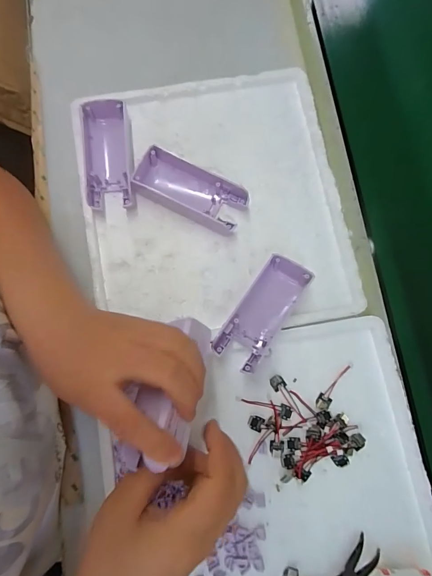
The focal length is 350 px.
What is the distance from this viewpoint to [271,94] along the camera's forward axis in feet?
1.249

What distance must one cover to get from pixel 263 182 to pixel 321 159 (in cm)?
6.5

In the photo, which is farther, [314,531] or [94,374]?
[314,531]

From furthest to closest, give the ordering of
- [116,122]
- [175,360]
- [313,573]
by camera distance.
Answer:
1. [116,122]
2. [313,573]
3. [175,360]

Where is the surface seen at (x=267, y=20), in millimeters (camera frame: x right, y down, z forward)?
(65, -339, 451)

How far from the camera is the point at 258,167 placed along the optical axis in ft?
1.218

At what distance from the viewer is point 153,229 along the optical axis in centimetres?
35.0

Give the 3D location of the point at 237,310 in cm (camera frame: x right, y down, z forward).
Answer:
(2.0, 2.1, 32.2)

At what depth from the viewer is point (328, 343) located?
1.077 feet

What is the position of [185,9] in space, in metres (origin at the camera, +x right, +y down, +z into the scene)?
(-0.041, -0.368, 0.469)

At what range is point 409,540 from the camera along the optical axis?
0.937ft

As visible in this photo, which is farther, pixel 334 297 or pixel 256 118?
pixel 256 118

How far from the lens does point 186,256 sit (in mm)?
346

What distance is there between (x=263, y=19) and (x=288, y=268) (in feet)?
1.139

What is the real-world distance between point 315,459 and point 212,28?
529 millimetres

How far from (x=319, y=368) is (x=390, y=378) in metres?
0.064

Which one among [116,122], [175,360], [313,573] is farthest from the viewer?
[116,122]

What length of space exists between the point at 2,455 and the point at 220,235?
9.88 inches

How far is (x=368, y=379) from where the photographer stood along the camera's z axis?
322 mm

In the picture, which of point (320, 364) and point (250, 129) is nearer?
point (320, 364)

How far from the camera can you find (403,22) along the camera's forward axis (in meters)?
0.578

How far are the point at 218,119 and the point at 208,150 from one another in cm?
3.7

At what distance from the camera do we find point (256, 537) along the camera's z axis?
0.943 ft
